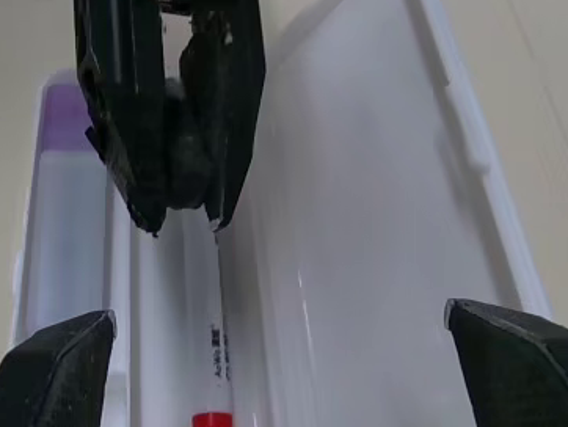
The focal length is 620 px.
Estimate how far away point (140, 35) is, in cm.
13.8
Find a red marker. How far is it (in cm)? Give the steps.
Pixel: (209, 349)
Opposite edges: (188, 366), (227, 364)
Apparent size = √((227 - 188)² + (366 - 364)²) = 39 px
True size ≈ 1.4 cm
Depth = focal length · true size / apparent size = 620 · 1.4 / 39 = 22.3 cm
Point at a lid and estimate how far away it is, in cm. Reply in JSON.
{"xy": [377, 132], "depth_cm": 19.4}
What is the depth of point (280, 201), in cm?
24.5
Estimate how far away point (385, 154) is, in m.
0.189
